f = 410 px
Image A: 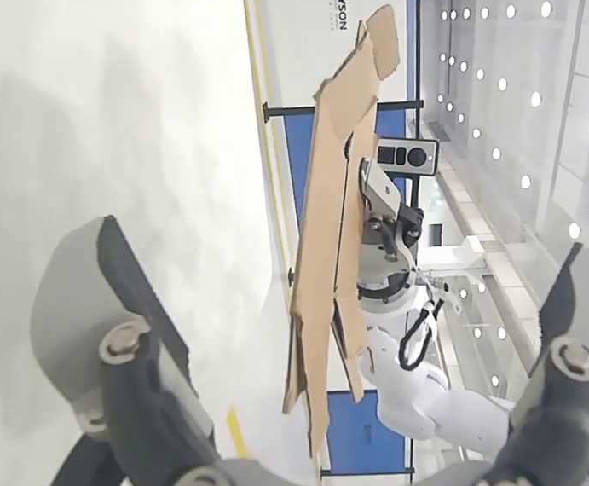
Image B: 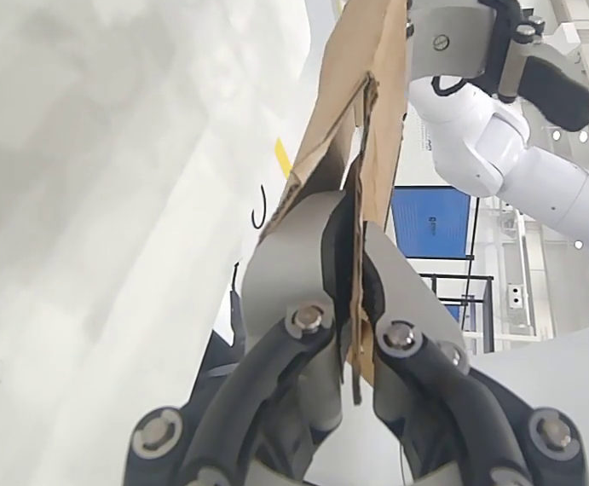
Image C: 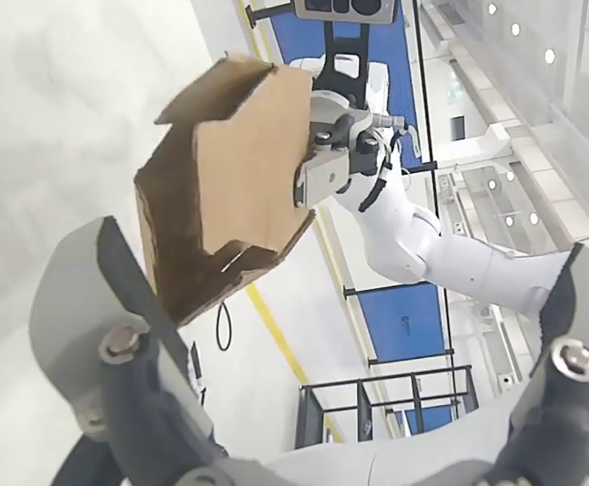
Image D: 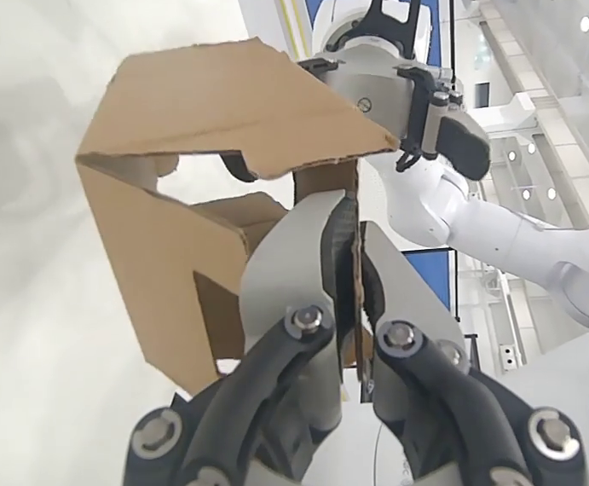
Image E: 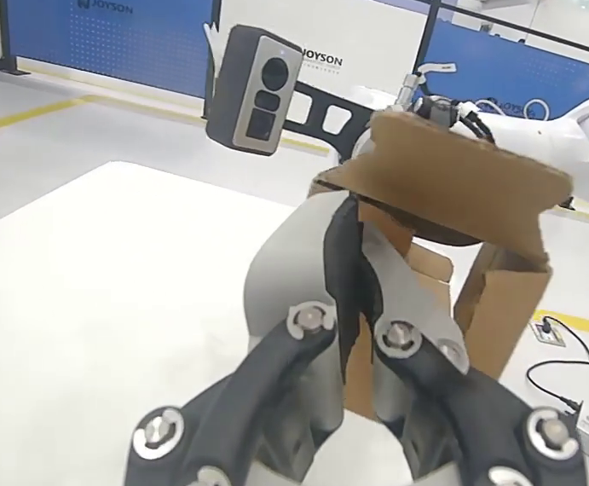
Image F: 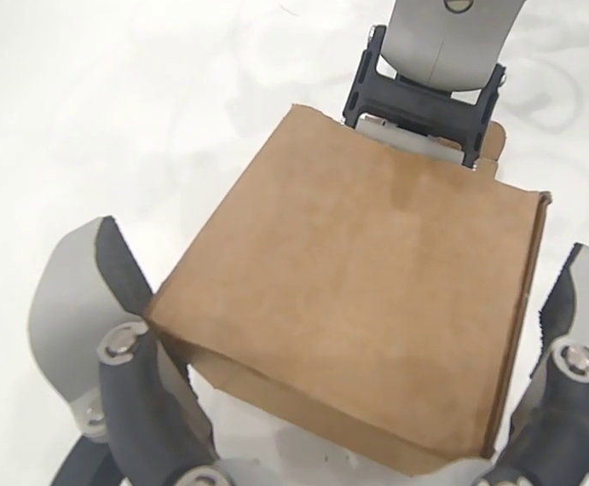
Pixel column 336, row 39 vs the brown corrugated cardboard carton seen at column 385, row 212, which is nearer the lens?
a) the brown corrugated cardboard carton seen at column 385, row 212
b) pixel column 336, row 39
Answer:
a
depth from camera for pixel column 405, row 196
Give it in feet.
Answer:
0.4 feet
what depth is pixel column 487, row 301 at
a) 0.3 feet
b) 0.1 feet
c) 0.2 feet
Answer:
a
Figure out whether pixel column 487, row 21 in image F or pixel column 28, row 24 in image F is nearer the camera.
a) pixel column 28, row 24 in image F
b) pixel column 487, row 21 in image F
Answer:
b
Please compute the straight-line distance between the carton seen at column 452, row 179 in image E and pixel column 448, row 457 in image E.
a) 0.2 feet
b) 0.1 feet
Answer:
a
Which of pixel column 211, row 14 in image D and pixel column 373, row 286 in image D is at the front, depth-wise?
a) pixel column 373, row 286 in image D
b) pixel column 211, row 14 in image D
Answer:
a
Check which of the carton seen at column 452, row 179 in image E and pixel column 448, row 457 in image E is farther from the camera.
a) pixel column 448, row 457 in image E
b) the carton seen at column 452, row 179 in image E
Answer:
b
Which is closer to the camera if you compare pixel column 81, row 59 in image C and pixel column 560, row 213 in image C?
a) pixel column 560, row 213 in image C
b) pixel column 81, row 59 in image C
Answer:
b
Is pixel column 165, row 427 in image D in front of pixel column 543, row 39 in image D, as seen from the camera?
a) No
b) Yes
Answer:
b
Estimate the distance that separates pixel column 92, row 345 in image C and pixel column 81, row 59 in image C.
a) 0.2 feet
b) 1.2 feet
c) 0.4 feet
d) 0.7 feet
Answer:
b
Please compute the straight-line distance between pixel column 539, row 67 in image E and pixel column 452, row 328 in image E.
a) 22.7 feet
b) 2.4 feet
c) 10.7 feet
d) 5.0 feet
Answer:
c
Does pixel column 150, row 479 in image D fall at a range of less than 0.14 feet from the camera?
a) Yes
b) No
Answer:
b
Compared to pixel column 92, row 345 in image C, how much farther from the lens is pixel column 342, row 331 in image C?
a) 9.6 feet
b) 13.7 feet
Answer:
b
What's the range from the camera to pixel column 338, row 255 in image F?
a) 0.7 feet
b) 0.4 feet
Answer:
b
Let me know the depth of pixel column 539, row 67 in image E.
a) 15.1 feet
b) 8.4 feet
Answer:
b
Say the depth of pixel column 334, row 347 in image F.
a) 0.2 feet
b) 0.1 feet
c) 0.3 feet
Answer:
c
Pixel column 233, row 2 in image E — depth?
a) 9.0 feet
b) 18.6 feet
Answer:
a
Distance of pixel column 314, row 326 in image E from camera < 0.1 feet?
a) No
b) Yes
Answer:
a
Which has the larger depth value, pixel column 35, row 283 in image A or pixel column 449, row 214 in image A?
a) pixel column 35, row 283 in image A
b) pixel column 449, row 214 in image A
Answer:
b
